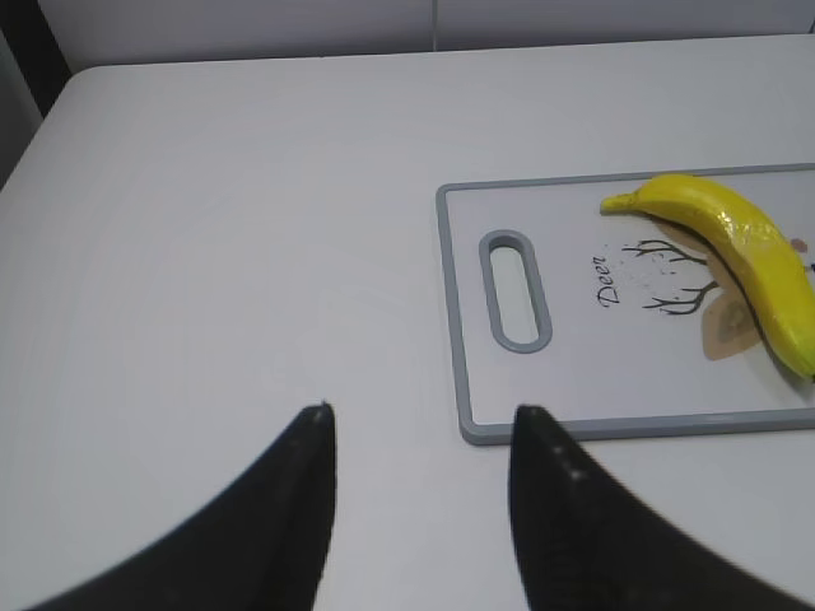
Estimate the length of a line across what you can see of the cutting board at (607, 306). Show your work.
Actual span: about 19.9 cm
Edge pixels: (448, 316), (744, 299)
Span in the image = sqrt((744 - 448)^2 + (316 - 299)^2) = 296 px
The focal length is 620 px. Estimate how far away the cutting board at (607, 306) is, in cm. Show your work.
Depth = focal length * actual span / span in the image = 620 * 19.9 / 296 = 41.7 cm
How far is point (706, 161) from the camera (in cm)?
52.7
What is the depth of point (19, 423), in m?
0.398
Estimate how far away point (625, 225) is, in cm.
47.7
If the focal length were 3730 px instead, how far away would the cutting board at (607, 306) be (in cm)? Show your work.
Depth = focal length * actual span / span in the image = 3730 * 19.9 / 296 = 250.8 cm
